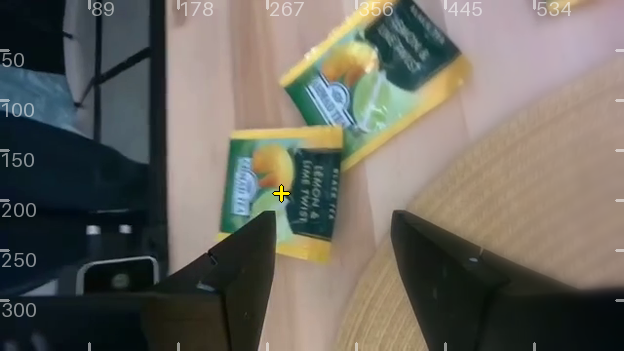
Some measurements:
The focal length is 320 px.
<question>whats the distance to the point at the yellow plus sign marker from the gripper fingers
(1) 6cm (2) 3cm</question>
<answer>(1)</answer>
